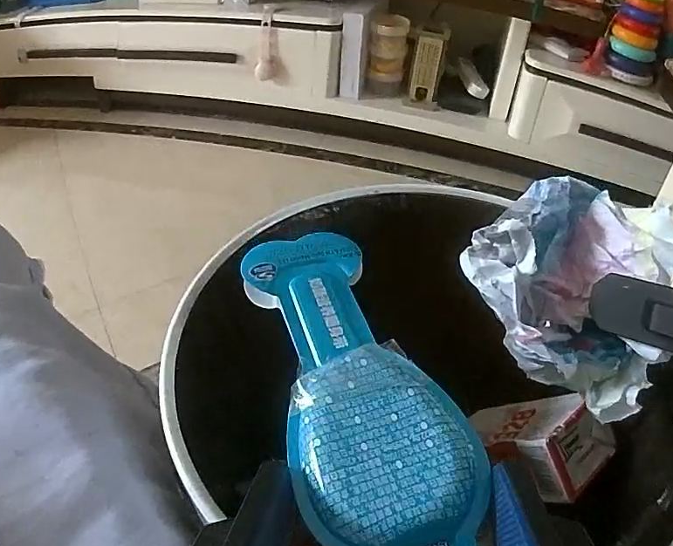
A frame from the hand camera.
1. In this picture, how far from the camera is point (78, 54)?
1.25 m
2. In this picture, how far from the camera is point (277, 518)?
0.09 m
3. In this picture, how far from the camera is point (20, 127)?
1.33 m
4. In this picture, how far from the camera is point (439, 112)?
1.18 m
